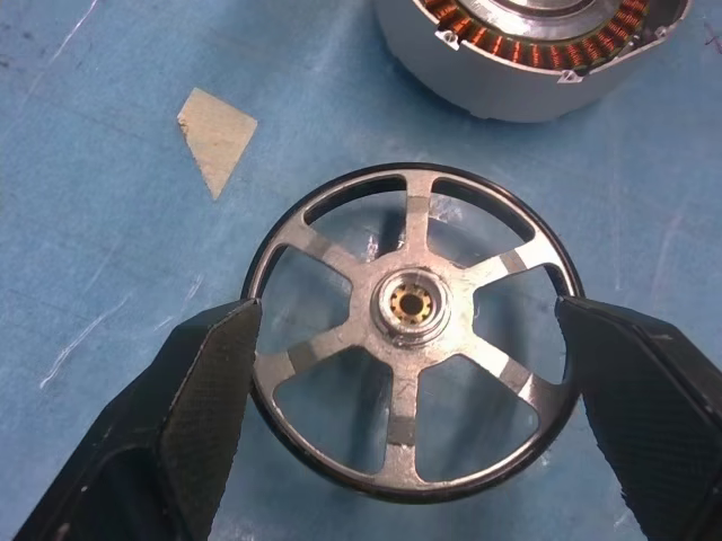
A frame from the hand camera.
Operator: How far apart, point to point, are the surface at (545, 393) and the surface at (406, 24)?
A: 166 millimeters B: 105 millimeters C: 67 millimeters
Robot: B
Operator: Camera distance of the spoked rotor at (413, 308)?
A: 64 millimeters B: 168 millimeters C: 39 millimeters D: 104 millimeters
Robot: D
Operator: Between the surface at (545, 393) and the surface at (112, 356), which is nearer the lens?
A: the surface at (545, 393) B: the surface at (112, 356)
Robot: A
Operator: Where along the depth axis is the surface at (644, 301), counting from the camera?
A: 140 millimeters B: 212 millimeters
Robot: A
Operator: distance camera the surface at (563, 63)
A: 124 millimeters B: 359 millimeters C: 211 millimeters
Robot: A
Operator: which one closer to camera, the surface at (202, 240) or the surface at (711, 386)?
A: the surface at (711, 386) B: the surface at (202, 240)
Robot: A
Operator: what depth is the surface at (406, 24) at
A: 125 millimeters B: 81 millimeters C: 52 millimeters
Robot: A
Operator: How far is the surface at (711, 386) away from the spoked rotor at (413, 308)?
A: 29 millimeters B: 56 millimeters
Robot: B
